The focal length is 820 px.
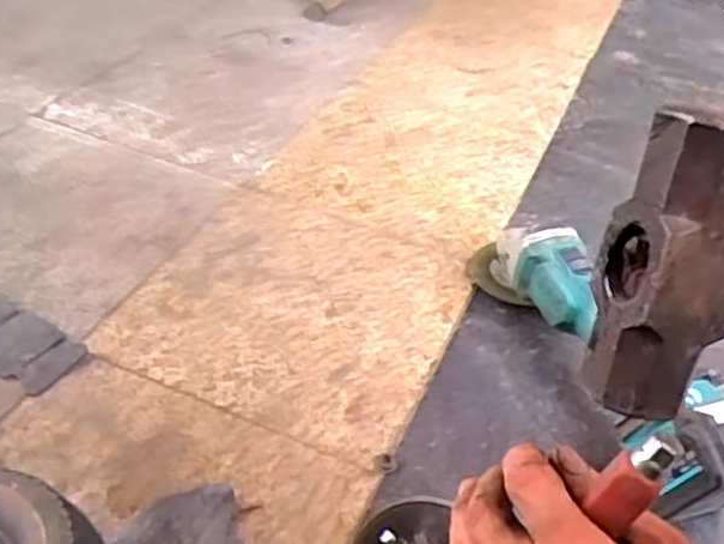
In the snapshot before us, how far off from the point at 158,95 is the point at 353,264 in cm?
40.9

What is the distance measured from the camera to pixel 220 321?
2.541 ft

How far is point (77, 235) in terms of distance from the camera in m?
0.847

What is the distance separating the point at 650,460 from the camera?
1.093 feet

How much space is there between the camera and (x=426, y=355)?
77.2 cm

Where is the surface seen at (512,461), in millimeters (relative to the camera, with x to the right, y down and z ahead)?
(67, 84, 362)

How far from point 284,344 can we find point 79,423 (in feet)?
0.633

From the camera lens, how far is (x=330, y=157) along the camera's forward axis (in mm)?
1014

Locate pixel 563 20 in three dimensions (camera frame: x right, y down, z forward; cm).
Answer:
(35.5, -44.3, 144.4)

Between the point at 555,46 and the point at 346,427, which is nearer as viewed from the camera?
the point at 346,427

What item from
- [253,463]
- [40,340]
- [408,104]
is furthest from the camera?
[408,104]

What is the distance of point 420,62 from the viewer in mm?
1246

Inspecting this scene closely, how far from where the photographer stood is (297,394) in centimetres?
71.8

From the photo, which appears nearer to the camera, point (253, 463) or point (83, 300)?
point (253, 463)

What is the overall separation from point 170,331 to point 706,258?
1.821 ft

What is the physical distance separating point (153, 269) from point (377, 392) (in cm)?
26.9

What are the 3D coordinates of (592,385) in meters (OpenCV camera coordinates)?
(0.093, 0.046, 0.330)

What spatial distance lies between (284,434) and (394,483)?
0.100 meters

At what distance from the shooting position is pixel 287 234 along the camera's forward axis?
889 mm

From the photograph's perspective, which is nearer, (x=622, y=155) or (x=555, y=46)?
(x=622, y=155)

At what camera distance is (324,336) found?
0.775m

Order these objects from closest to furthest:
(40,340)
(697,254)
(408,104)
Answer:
1. (697,254)
2. (40,340)
3. (408,104)

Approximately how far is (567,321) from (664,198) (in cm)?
45.3
